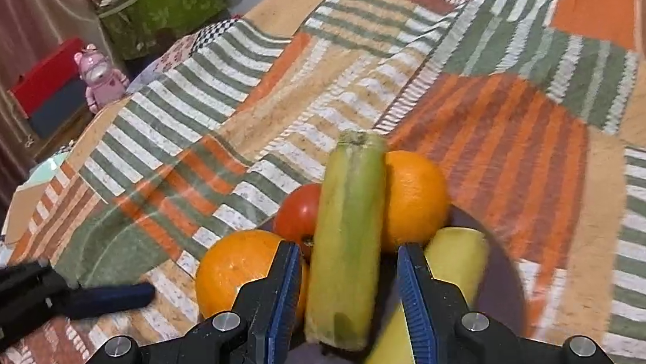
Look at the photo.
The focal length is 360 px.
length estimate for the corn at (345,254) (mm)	109
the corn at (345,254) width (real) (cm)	3.4
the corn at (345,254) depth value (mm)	174
